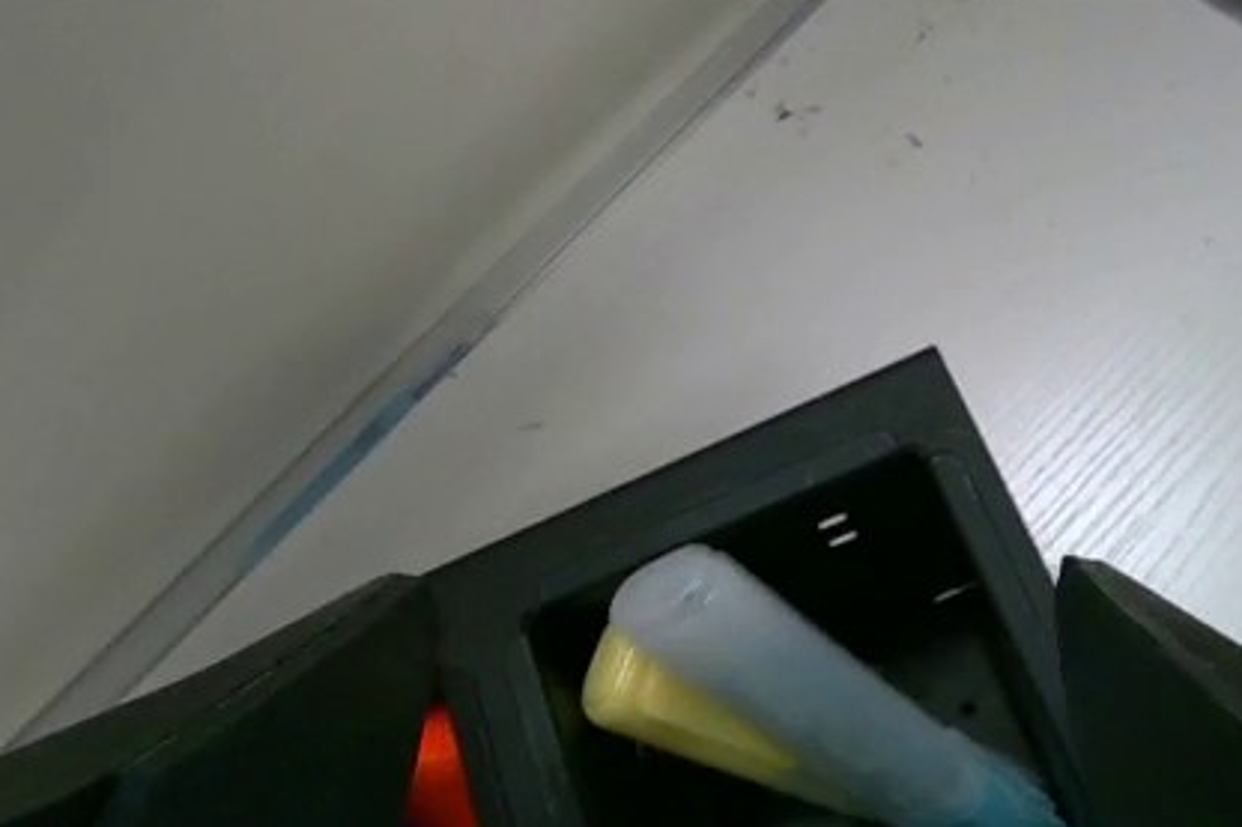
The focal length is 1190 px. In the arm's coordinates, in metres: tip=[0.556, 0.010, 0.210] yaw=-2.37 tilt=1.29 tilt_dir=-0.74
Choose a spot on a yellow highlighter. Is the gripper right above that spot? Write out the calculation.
Yellow highlighter: pixel (637, 700)
Where the gripper would land: (809, 662)
Gap right in the image ≈ -0.031 m
Gap up in the image ≈ -0.003 m
Image right, in the arm's axes = (cos(yaw), sin(yaw)) = (cos(-2.37), sin(-2.37)) = (-0.717, -0.697)
Image up, in the arm's axes = (-sin(yaw), cos(yaw)) = (0.697, -0.717)
Move = gap right × image right + gap up × image up = -0.031 × (-0.717, -0.697) + (-0.003) × (0.697, -0.717) = (0.020, 0.024) m
Target = tip + move = (0.556, 0.010) + (0.020, 0.024) = (0.576, 0.034) m
Distance to move = √(0.020² + 0.024²) = 0.031 m
Lined up (within 0.02 m)? 0.031 ≥ 0.02, so no
